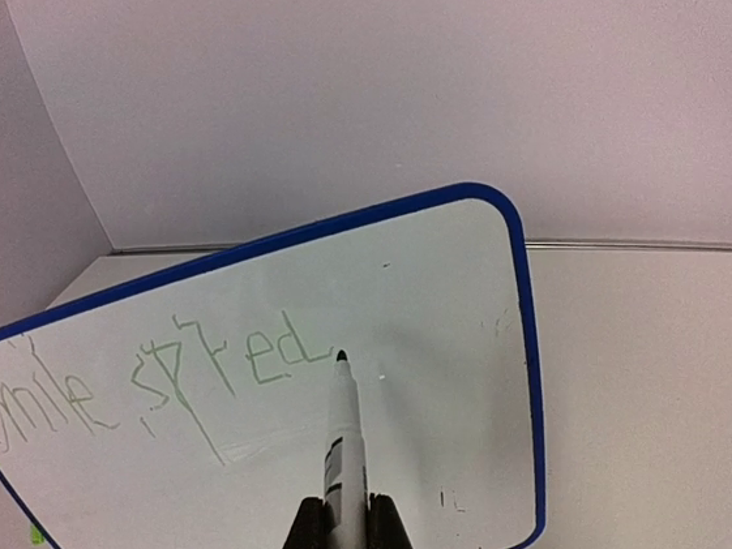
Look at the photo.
<question>In this picture, how far from the camera is the spot at <553, 464>? In inches, please. Digits only.</question>
<answer>11.0</answer>
<question>Check: the marker at <345, 449> nearer than 2 inches to camera? Return a boolean.</question>
<answer>false</answer>
<question>What's the depth to the spot at <206, 68>? In inches, please. Digits only.</question>
<answer>21.2</answer>
